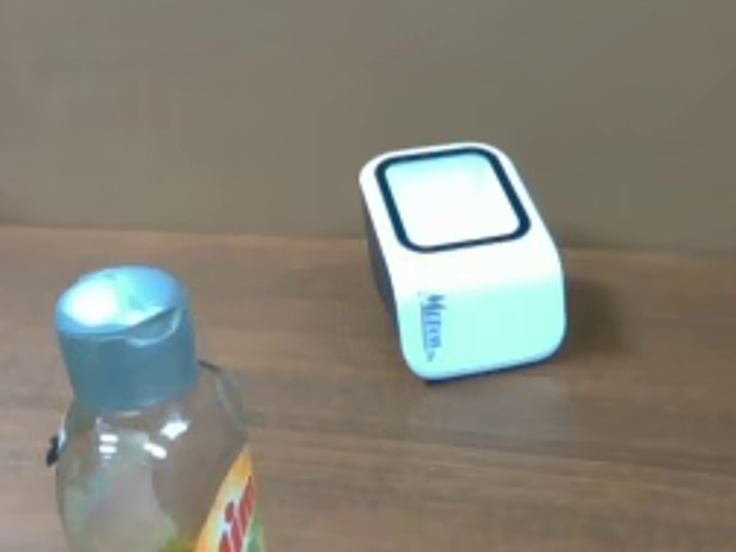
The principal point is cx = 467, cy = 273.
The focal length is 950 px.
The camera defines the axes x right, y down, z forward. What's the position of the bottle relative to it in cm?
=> [-7.4, 4.7, 22.7]
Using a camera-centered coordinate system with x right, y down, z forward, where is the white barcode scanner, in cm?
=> [0.0, -0.8, 48.3]
